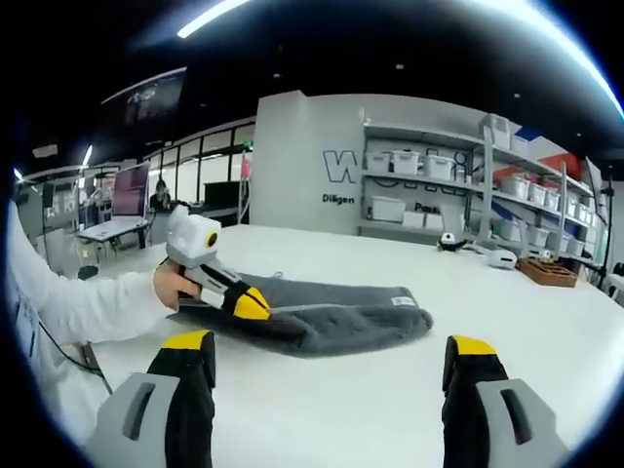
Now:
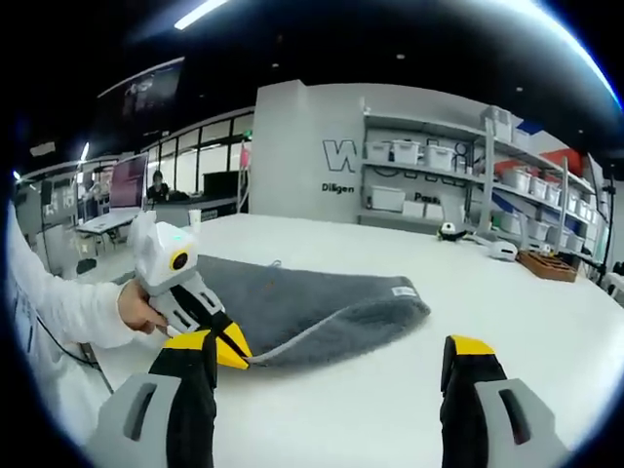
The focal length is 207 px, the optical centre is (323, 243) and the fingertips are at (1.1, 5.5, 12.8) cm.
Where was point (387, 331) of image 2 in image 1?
[387, 339]
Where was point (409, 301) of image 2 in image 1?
[407, 310]
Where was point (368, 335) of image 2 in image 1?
[368, 341]
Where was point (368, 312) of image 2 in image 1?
[368, 321]
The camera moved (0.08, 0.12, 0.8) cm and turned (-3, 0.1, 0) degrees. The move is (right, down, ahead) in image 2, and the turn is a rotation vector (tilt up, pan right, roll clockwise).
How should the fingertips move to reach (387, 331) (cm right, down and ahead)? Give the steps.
In image 1: (387, 339)
Lens distortion: too large to triangulate
Depth ≈ 29.6 cm
Right of the camera ≈ 10.1 cm
Down from the camera ≈ 14.1 cm
Offset = (right, down, depth) - fingertips = (10.1, 14.1, 29.6) - (1.1, 5.5, 12.8) = (9.0, 8.6, 16.8) cm
Between the fingers? no
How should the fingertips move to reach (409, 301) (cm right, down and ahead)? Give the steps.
In image 1: (407, 310)
Lens distortion: small
With the camera's turn undone = (407, 310) rotated by (3, -0.1, 0) degrees = (405, 298)
Disparity in x = 405 - 409 = -4 px, too small to triangulate
Depth ≈ 34.6 cm
Right of the camera ≈ 15.7 cm
Down from the camera ≈ 10.8 cm
Offset = (right, down, depth) - fingertips = (15.7, 10.8, 34.6) - (1.1, 5.5, 12.8) = (14.6, 5.3, 21.8) cm
Between the fingers? no
